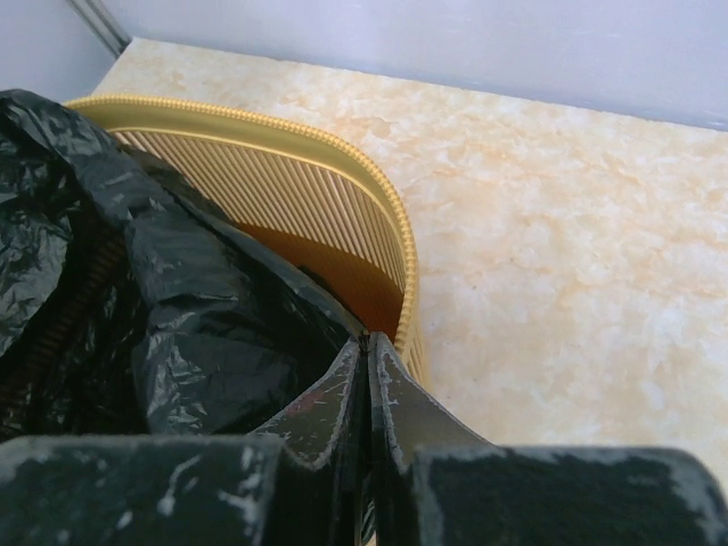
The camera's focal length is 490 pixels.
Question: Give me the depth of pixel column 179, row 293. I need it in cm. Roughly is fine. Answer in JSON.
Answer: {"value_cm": 18}

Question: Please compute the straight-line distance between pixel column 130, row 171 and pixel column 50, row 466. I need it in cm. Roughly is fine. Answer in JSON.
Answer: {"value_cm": 21}

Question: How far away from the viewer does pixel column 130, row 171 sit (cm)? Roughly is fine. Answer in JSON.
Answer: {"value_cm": 21}

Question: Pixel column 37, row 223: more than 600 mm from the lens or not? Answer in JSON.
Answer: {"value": false}

